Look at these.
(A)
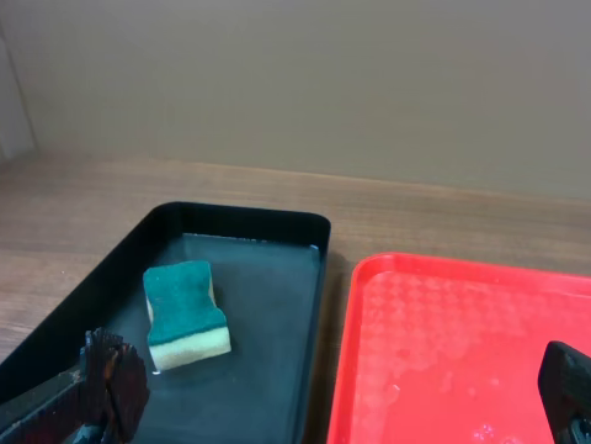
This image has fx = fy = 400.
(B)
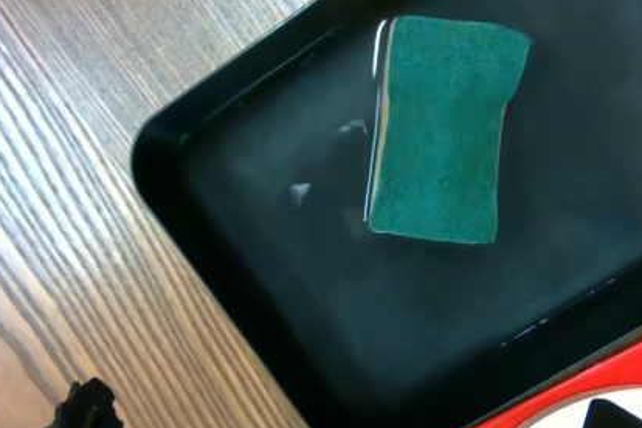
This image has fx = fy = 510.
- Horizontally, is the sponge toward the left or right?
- right
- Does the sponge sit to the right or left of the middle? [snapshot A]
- left
